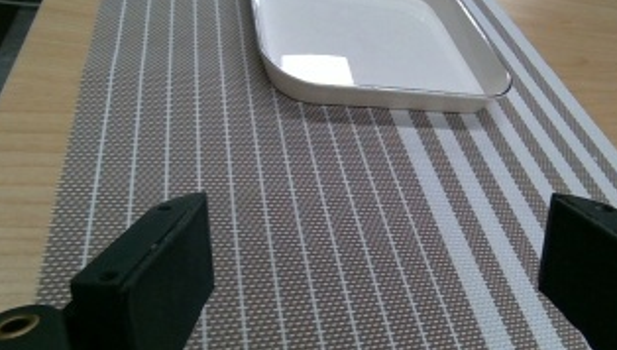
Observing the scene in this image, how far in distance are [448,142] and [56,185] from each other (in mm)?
181

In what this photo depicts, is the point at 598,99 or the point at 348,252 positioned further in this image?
the point at 598,99

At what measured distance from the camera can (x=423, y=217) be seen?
0.188 metres

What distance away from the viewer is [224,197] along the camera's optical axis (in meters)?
0.175

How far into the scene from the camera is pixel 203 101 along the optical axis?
210 millimetres

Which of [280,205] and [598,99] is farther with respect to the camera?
[598,99]

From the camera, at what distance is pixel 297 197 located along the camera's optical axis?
18.2cm

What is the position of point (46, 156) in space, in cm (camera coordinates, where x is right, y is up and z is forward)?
(-10.1, 0.7, 17.3)

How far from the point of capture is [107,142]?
18.3cm

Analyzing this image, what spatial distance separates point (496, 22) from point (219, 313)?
31.5 cm

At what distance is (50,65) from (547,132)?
0.882ft

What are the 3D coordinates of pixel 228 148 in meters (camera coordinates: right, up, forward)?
(-0.035, 0.012, 0.193)

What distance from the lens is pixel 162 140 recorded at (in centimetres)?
18.9

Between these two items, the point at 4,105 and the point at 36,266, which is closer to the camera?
the point at 36,266

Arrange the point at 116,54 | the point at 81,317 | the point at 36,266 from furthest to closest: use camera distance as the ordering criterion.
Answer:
1. the point at 116,54
2. the point at 36,266
3. the point at 81,317

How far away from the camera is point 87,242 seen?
15.3 centimetres

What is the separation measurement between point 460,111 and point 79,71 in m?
0.197

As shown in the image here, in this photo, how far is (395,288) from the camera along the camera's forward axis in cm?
16.2

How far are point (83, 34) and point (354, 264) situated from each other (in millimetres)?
178

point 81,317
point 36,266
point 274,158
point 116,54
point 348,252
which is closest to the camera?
point 81,317

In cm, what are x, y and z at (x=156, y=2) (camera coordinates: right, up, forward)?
(-8.7, 9.9, 25.6)

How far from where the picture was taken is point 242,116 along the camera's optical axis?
20.7cm

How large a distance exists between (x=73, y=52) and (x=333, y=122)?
12.9 centimetres
